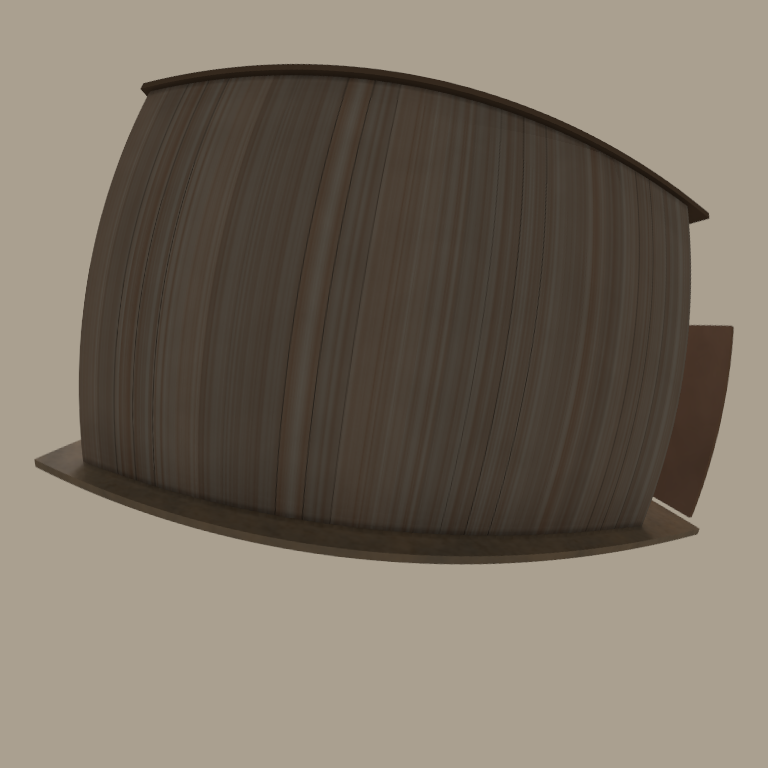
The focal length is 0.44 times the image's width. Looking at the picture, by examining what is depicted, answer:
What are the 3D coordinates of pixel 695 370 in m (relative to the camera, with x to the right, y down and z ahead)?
(2.681, -0.116, 2.020)

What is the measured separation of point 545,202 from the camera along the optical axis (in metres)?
1.425

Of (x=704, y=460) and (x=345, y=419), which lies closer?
(x=345, y=419)

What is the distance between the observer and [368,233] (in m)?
1.396

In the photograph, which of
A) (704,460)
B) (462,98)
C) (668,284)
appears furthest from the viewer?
(704,460)

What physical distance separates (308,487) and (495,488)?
3.057ft

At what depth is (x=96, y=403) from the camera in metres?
1.390

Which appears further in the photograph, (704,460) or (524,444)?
(704,460)

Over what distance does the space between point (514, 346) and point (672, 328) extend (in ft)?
4.049

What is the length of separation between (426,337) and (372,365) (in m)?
0.269

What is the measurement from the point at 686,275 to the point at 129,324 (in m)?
3.370

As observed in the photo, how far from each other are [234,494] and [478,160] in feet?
6.779

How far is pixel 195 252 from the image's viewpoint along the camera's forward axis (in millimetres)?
1344

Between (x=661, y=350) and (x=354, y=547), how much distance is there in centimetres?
208.6

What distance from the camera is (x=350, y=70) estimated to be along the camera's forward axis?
3.977 feet

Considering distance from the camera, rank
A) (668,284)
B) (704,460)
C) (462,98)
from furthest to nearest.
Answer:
(704,460) > (668,284) > (462,98)

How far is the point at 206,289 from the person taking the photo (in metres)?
1.373

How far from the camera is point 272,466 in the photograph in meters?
1.502

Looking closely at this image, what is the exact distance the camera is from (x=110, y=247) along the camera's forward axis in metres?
1.288

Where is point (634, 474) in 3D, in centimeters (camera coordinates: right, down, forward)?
(159.3, 57.6, 167.6)

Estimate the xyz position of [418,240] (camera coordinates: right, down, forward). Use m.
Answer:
(0.155, -0.645, 1.415)

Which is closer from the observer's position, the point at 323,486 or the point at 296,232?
the point at 296,232

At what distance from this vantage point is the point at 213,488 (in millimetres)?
1496
